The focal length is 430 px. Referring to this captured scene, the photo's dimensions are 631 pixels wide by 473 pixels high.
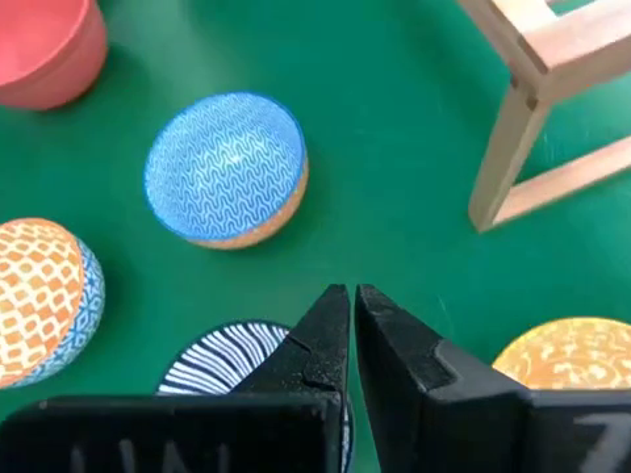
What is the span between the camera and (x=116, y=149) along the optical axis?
399 mm

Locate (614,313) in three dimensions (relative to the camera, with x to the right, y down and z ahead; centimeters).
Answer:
(18.9, 4.9, 26.8)

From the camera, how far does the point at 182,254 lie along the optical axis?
34.3 centimetres

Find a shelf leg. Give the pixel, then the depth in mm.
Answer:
(505, 157), 215 mm

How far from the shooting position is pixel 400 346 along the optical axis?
0.239 ft

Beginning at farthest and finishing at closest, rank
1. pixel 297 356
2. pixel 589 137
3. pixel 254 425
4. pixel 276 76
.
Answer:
pixel 276 76 → pixel 589 137 → pixel 297 356 → pixel 254 425

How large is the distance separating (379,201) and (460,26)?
7.20 inches

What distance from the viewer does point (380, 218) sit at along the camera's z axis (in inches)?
12.68

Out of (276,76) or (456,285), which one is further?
(276,76)

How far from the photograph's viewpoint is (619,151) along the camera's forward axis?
0.297 m

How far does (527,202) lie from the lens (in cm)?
29.6

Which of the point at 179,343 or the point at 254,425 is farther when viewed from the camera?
the point at 179,343

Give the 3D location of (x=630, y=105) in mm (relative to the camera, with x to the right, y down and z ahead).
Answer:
(235, -98, 315)

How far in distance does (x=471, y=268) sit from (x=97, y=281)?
0.262 meters

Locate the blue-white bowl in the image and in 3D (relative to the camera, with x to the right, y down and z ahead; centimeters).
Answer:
[234, 361], at (-4.7, 7.3, 25.1)

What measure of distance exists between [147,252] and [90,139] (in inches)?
5.71

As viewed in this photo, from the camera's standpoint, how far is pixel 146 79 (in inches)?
16.73

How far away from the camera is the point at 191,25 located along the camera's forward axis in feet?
1.450

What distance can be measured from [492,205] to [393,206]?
0.080 metres
